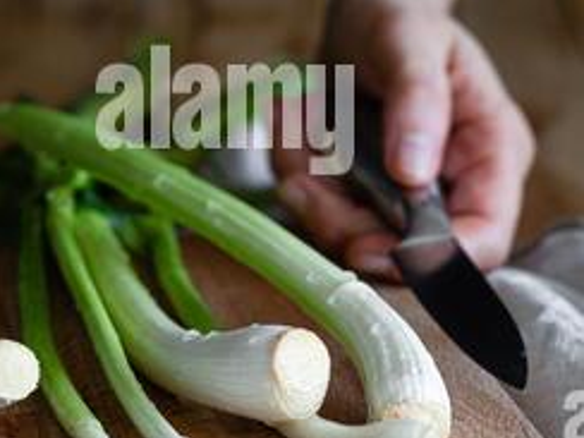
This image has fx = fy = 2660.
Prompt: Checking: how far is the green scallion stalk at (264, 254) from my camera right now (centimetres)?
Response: 121.8

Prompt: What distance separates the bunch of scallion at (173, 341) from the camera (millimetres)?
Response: 1150

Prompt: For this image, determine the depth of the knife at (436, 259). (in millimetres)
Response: 1231

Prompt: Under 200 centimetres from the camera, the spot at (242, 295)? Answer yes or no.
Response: Yes.

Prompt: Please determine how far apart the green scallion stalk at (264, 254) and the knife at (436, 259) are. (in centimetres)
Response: 8.1

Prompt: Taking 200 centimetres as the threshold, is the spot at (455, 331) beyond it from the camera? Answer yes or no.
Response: No.

